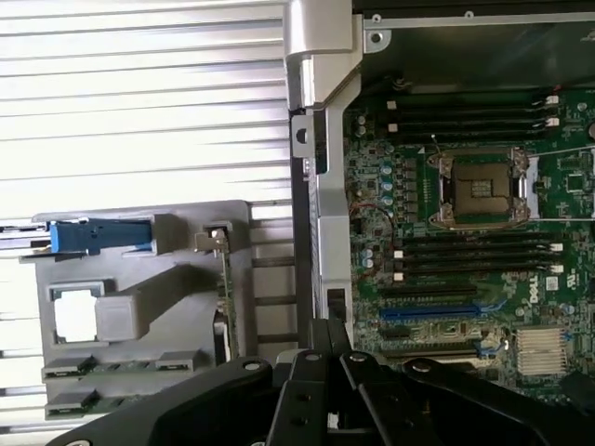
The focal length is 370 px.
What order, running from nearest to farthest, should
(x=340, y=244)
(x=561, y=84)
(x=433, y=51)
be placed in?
(x=340, y=244) → (x=433, y=51) → (x=561, y=84)

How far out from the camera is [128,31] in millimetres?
354

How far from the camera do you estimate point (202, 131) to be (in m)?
0.358

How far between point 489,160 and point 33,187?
1.473ft

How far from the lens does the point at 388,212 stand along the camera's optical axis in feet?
1.150

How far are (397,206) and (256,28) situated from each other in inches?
8.70

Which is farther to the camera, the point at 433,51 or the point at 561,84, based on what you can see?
the point at 561,84

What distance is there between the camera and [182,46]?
0.354 m

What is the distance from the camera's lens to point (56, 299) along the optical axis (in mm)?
345

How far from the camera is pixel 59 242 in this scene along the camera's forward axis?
19.9 cm

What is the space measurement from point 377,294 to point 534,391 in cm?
18.3

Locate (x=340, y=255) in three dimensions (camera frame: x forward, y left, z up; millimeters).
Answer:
(199, -24, -16)

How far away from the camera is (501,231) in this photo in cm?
35.3

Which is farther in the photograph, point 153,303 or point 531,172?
point 531,172

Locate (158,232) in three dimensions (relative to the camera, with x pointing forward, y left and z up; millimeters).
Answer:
(327, 124, -5)

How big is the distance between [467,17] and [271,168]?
0.209m

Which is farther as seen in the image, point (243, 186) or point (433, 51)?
point (243, 186)

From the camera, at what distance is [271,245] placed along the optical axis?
1.198 ft

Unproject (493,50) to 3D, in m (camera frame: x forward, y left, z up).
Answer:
(0.248, -0.134, 0.121)

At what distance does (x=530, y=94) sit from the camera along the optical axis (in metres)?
0.346

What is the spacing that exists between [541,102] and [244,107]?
281 millimetres

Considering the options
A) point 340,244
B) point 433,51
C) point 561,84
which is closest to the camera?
point 340,244

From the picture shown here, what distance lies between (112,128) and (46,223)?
181 millimetres
